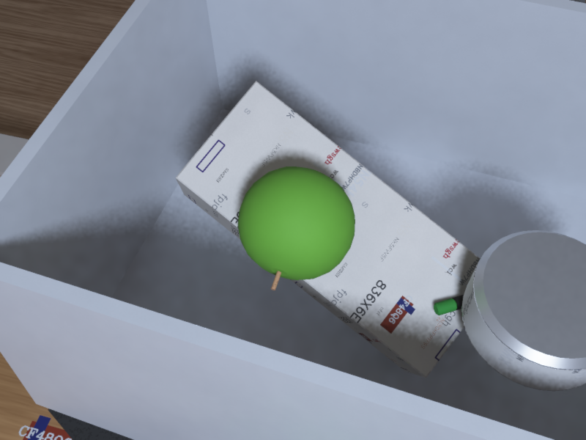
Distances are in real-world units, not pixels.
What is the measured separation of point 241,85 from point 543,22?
25.1 centimetres

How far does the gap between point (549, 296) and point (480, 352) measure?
0.047 m

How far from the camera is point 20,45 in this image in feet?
6.683

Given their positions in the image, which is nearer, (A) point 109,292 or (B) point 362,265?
(B) point 362,265

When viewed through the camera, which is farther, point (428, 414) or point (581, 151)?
point (581, 151)

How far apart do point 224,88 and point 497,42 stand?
23.6 cm

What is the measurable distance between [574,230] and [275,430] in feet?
1.004

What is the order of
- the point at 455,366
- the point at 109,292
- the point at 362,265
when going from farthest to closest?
the point at 109,292 → the point at 455,366 → the point at 362,265

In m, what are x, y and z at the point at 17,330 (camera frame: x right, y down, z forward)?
(-0.150, 0.060, 0.439)

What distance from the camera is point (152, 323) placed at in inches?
14.78

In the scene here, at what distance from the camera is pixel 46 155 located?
45.4 centimetres

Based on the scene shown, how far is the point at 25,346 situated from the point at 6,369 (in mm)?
113

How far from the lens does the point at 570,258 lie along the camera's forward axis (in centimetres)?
44.0

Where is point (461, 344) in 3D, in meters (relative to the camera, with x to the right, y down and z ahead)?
(0.115, 0.085, 0.549)

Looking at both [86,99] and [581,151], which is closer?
[86,99]

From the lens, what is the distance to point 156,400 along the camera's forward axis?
0.446m

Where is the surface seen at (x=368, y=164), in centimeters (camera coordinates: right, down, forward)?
(6.1, -4.5, 65.0)

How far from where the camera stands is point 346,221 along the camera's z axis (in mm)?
420

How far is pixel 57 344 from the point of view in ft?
1.423

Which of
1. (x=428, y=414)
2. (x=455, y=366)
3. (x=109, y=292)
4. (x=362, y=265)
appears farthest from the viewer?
(x=109, y=292)

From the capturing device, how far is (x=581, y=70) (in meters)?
0.532

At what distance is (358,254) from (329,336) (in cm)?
10.7

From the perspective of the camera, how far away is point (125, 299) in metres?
0.581
